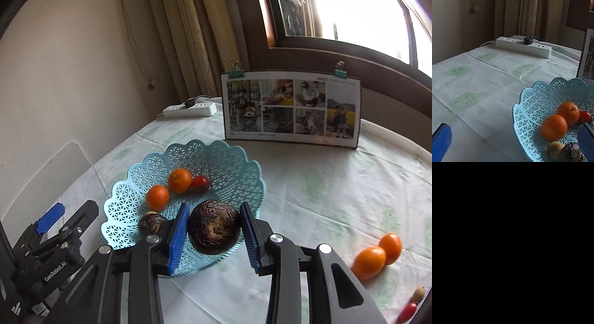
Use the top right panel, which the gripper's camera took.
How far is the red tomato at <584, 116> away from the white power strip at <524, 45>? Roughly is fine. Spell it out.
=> thirty-two centimetres
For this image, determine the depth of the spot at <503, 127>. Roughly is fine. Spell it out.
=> twenty-four centimetres
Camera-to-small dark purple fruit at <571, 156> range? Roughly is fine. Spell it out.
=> sixteen centimetres
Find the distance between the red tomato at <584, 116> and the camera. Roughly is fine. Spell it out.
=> twenty-four centimetres
